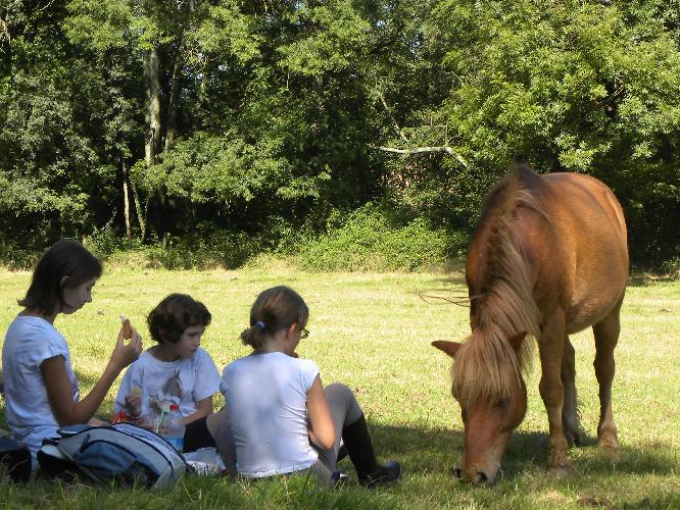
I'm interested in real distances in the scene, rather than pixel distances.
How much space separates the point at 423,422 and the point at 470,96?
1859 cm

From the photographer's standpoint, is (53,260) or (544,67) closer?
(53,260)

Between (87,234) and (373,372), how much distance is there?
23438 mm

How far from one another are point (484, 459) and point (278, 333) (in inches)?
56.8

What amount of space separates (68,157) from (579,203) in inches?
980

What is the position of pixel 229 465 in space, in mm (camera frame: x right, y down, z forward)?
(-598, 1138, 5153)

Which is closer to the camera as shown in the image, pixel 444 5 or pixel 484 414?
pixel 484 414

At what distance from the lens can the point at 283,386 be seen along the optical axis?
4810mm

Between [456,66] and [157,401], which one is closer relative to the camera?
[157,401]

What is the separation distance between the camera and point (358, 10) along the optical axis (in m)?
28.2

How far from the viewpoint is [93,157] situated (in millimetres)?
29866

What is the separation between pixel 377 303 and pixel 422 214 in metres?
10.9

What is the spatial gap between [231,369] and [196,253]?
26511mm

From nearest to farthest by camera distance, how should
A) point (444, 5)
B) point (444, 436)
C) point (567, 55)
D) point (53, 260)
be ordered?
1. point (53, 260)
2. point (444, 436)
3. point (567, 55)
4. point (444, 5)

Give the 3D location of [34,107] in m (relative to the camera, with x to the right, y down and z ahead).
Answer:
(-9.31, -4.49, 29.01)

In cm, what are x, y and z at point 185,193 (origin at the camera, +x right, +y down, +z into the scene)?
(-473, -189, 2910)

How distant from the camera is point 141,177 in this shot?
99.0ft

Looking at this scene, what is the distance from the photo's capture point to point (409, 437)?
715 centimetres

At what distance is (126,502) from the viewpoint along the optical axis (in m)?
4.18

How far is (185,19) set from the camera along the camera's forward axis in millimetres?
28254

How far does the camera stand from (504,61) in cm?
2391

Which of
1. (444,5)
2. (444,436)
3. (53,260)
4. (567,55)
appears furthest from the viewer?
(444,5)

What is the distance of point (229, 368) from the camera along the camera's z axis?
4990mm
